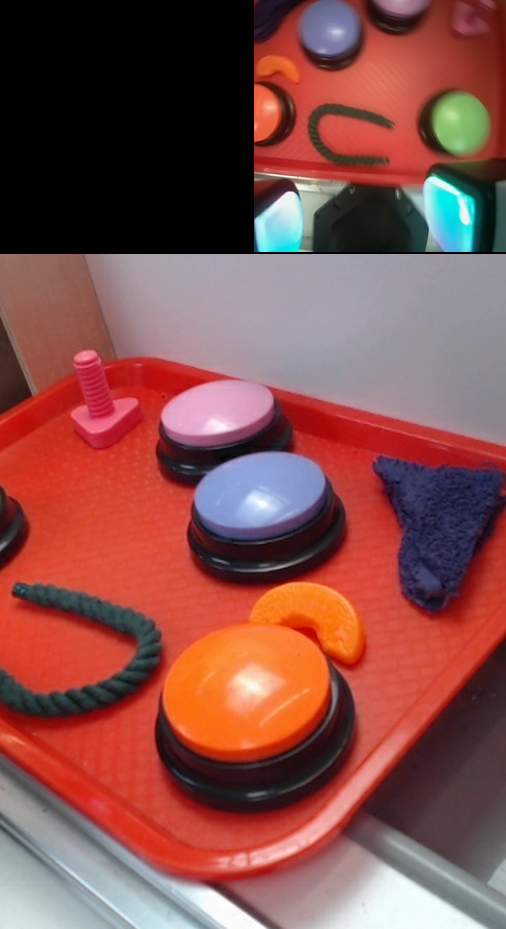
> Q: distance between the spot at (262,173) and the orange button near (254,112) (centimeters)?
8.4 centimeters
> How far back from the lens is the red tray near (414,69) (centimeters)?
23.3 centimeters
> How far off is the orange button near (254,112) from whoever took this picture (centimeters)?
18.3 centimeters
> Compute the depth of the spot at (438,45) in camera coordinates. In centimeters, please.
23.6 centimeters
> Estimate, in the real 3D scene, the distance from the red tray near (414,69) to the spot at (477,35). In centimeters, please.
10.5 centimeters
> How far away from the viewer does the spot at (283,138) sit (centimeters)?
21.4 centimeters
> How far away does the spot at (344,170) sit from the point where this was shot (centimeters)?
21.9 centimeters
